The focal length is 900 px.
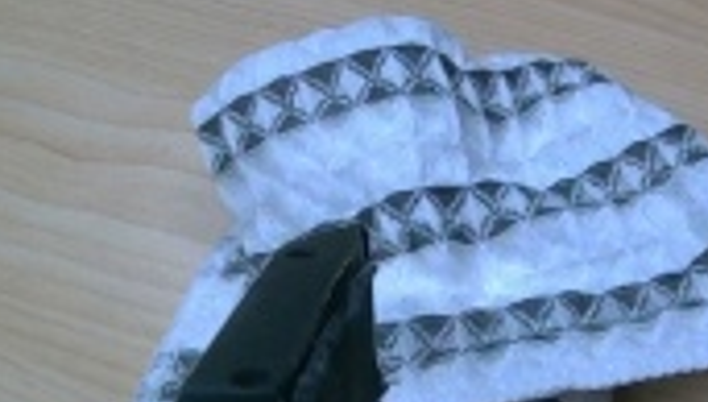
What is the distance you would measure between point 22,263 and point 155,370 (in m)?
0.06

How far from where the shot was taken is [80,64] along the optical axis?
29.4 cm

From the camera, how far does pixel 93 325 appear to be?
0.23m

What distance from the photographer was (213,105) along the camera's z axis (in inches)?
8.82

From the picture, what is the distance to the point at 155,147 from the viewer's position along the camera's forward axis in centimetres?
26.6

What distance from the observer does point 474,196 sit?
0.640ft

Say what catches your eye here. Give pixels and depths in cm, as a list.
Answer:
- cloth [515, 242]: 19.1 cm

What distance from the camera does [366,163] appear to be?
202 mm

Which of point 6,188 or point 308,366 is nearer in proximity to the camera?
point 308,366

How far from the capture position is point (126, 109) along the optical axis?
27.8cm

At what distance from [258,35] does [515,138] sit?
106 millimetres

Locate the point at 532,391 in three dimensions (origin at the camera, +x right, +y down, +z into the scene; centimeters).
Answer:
(3.3, 3.5, 16.1)

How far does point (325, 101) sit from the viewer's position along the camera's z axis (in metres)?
0.21

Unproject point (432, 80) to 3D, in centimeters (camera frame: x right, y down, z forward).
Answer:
(1.8, -2.7, 20.6)

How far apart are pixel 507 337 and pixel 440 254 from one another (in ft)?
0.09

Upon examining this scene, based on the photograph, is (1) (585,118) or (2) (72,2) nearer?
(1) (585,118)

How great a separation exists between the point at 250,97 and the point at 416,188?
4.7cm

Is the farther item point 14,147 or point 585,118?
point 14,147
